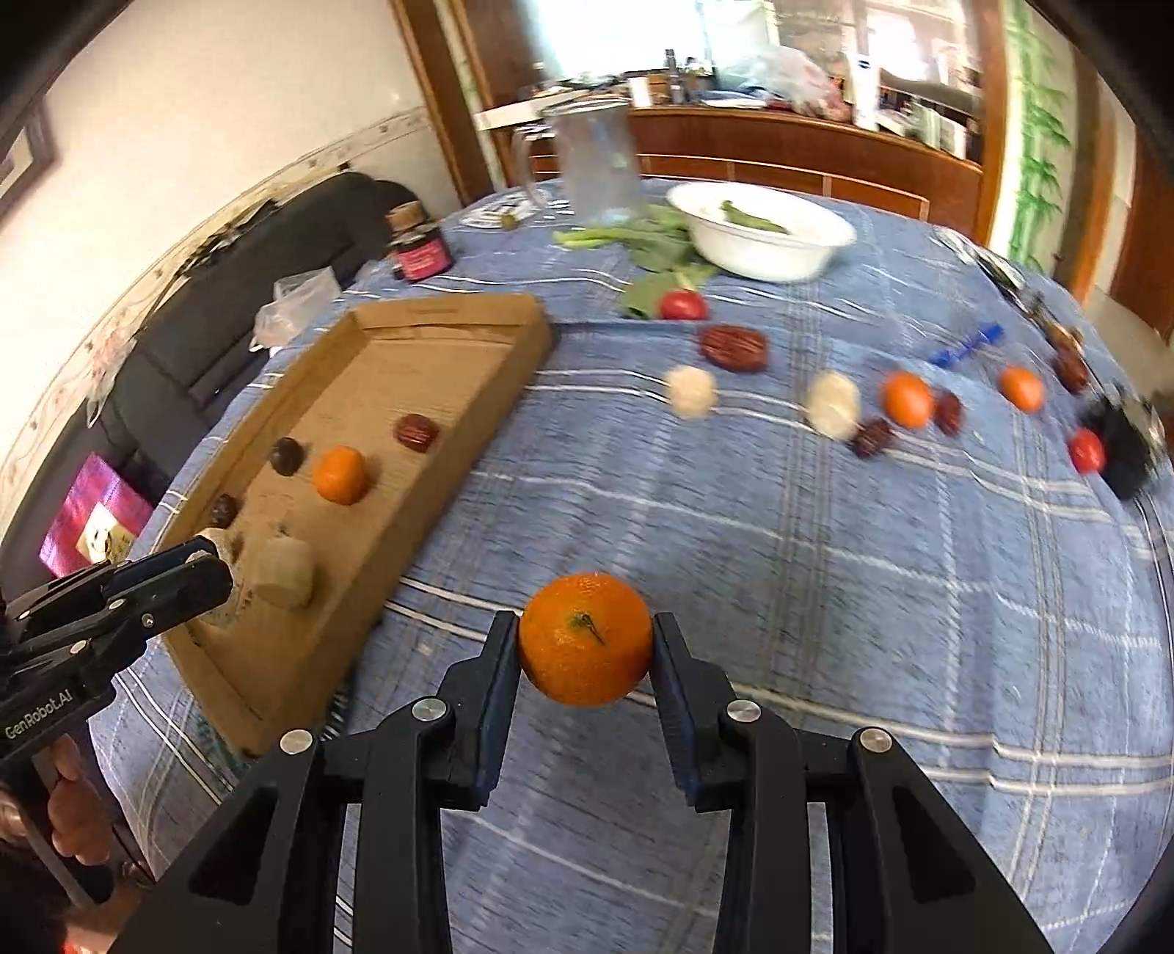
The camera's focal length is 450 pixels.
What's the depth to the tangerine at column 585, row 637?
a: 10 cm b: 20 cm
a
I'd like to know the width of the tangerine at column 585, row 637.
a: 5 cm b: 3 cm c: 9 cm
b
